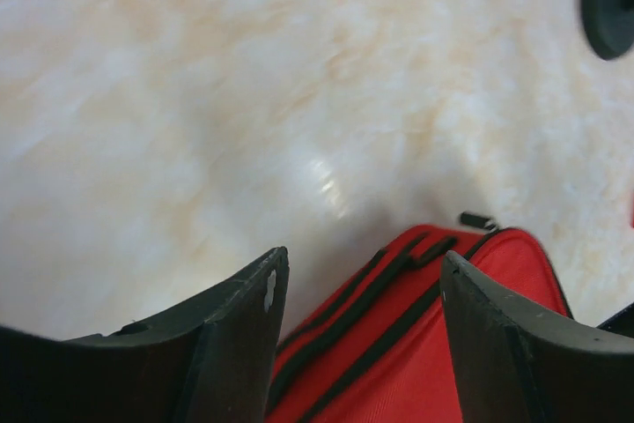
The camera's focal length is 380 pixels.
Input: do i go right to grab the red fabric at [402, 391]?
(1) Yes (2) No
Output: (1) Yes
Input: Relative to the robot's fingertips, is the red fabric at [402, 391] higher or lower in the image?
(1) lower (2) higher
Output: (1) lower
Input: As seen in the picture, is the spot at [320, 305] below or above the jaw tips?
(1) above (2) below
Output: (2) below
